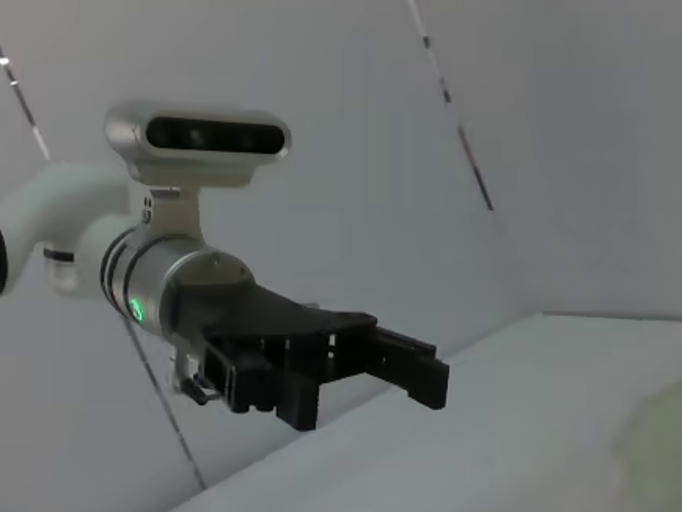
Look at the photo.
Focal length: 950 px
> What is the distance between the camera and the surface at (599,506)? Tell me briefly.
Looks like 582 mm.
> Check whether the distance from the camera to the surface at (285,244) exceeds 2000 mm. Return a boolean.
false
> What distance separates the surface at (442,325) from the camera? Answer in a sentence.
It's roughly 1056 mm from the lens.
> Along the viewing direction, how far away is the surface at (178,402)? Tell me briefly.
959 mm or so.
